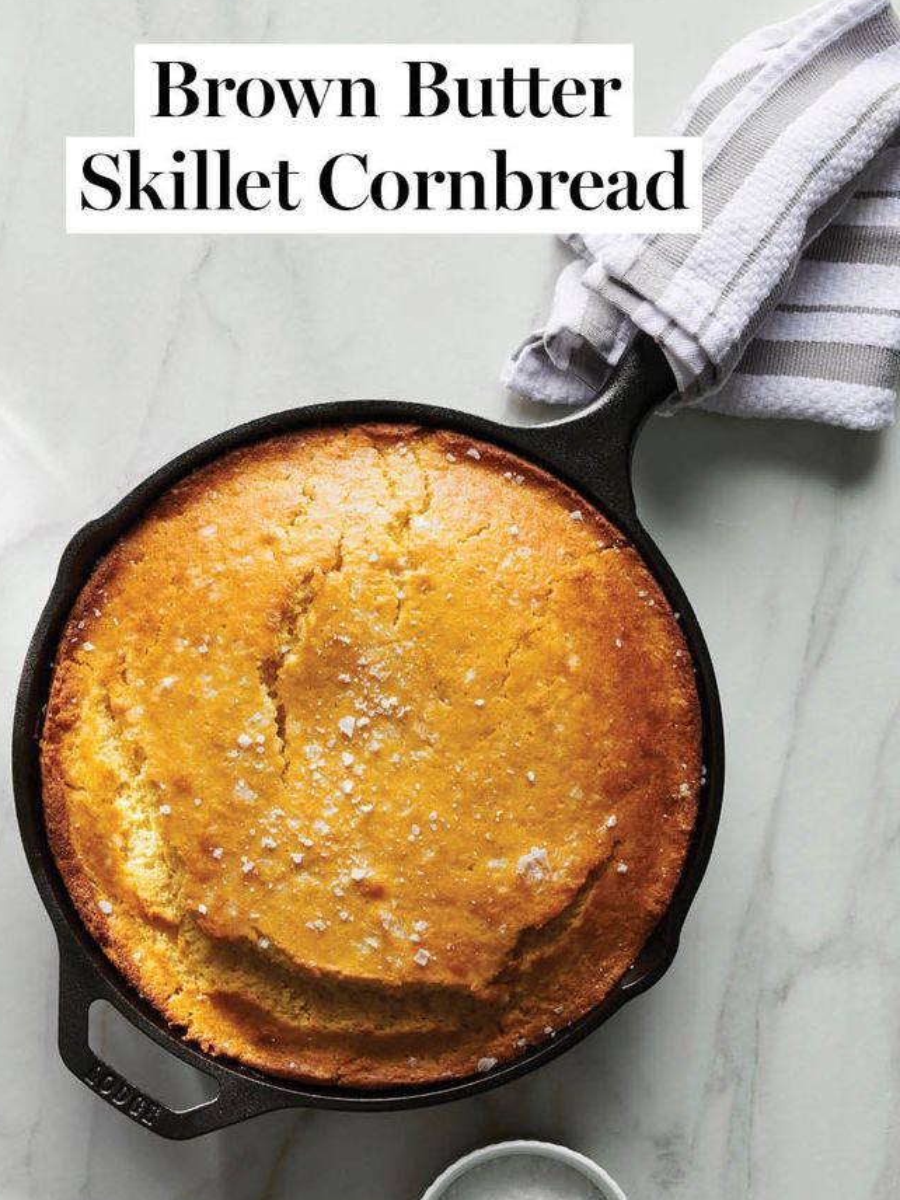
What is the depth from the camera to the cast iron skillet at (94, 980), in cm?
85.6
